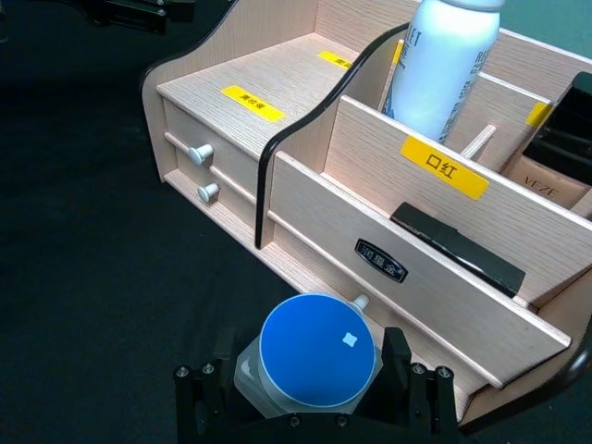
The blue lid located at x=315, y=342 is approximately 0.05 metres in width.
